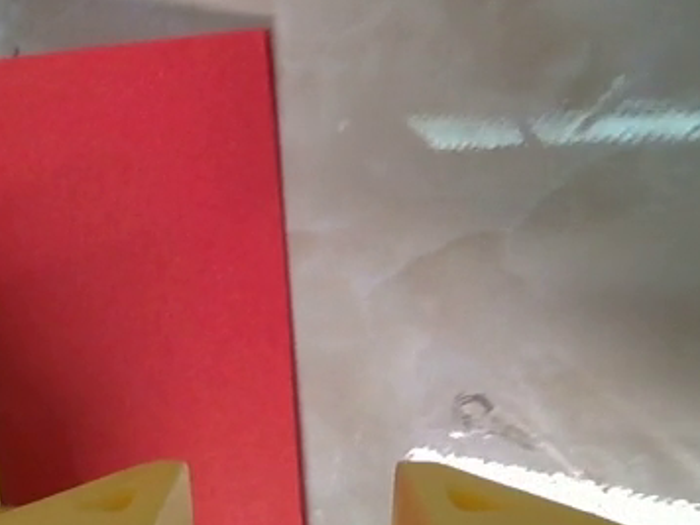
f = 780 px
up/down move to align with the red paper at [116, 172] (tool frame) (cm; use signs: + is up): +1
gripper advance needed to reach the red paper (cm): 7
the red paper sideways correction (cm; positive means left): +3
